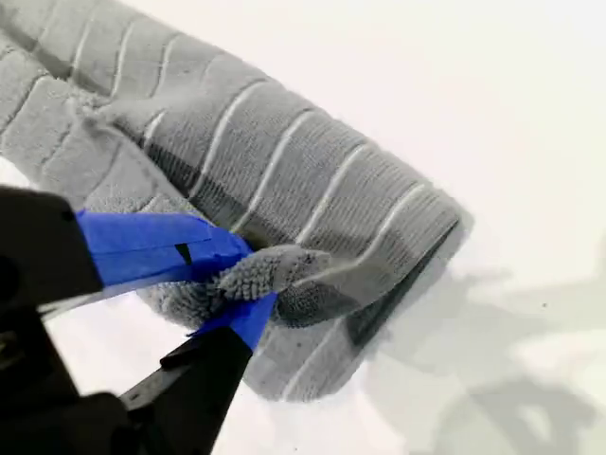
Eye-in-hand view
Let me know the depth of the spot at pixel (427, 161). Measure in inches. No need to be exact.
7 in.
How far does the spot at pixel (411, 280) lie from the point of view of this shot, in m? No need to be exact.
0.18 m.
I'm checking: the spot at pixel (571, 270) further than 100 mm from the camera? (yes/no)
Yes.
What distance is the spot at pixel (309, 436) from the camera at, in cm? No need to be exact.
22 cm.
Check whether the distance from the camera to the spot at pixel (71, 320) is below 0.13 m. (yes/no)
No.
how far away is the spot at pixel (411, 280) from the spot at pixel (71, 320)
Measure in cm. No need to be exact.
23 cm.
